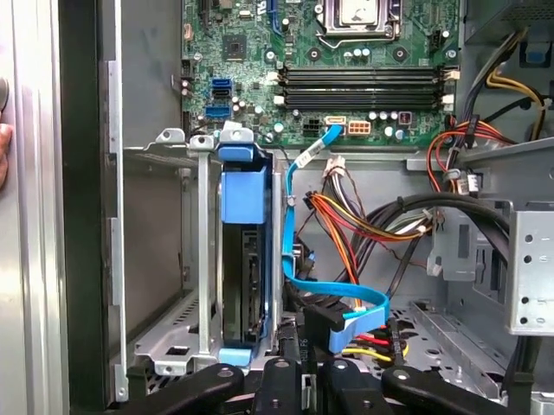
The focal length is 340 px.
The 3D distance between the surface at x=35, y=136 and the surface at x=214, y=316 comes to 298 mm.
The 3D distance between the surface at x=467, y=220 and the surface at x=440, y=162 comes to 57 mm.
The 3D distance between the surface at x=480, y=143 and the surface at x=44, y=277 comes to 436 mm.
From the lens, the surface at x=35, y=136 is about 350 mm away.
